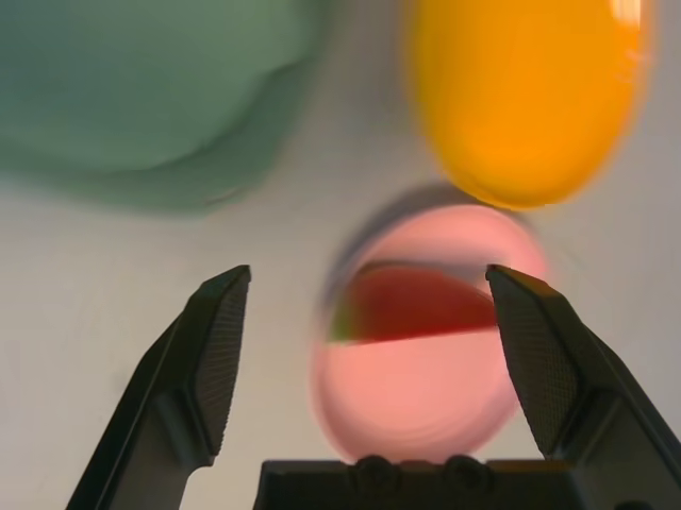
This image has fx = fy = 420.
Question: How far from the camera would you say the spot at pixel (x=501, y=285) is, in millimeters? Roughly is fine. Answer in a sentence.
Answer: The spot at pixel (x=501, y=285) lies at roughly 117 millimetres from the camera.

Question: Does the spot at pixel (x=638, y=275) appear deeper in the image than the spot at pixel (x=92, y=289)?
Answer: Yes.

Question: I'd like the distance from the camera to the spot at pixel (x=616, y=30). (in millimeters) Roughly is fine. Answer in a sentence.
Answer: The spot at pixel (x=616, y=30) has a depth from the camera of 271 millimetres.

Question: camera to the spot at pixel (x=342, y=408) distance pls
(in millimeters) Roughly is fine. Answer in a sentence.
Answer: Seen from the camera, the spot at pixel (x=342, y=408) lies at a depth of 277 millimetres.

Question: What's the distance to the spot at pixel (x=331, y=423) from the camera position, in millimeters? Roughly is fine. Answer in a sentence.
Answer: As far as I can tell, the spot at pixel (x=331, y=423) is 275 millimetres from the camera.

Question: Give an estimate of the distance between the spot at pixel (x=616, y=30) and the spot at pixel (x=501, y=285). (in millimeters) Roughly is fine. Answer in a sentence.
Answer: In the real scene, the spot at pixel (x=616, y=30) and the spot at pixel (x=501, y=285) are separated by 259 millimetres, point to point.

Question: How much distance separates the camera from the spot at pixel (x=70, y=165), in millimeters? Roughly is fine. Answer in a sentence.
Answer: The camera sees the spot at pixel (x=70, y=165) at a depth of 190 millimetres.

